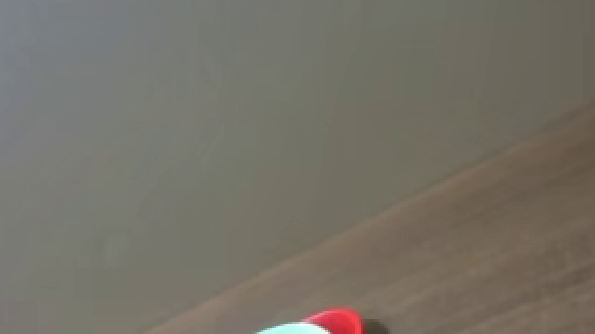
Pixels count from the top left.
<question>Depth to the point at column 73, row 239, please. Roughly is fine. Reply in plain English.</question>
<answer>The camera is separated from the point at column 73, row 239 by 29 in.</answer>
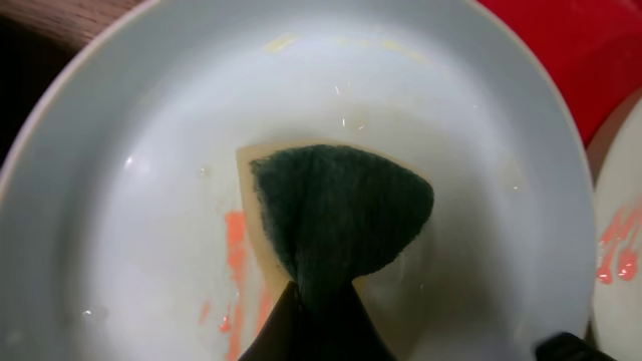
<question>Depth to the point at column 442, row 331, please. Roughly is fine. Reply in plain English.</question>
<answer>The camera is separated from the point at column 442, row 331 by 5 in.</answer>
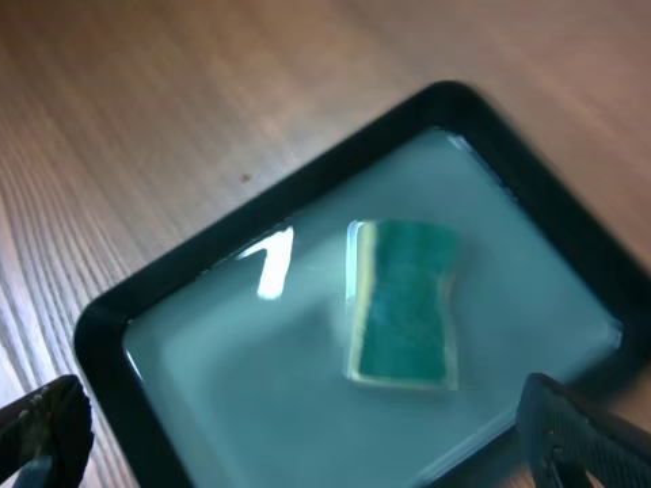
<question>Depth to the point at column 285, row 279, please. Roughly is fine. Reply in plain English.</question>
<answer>The camera is separated from the point at column 285, row 279 by 11 in.</answer>
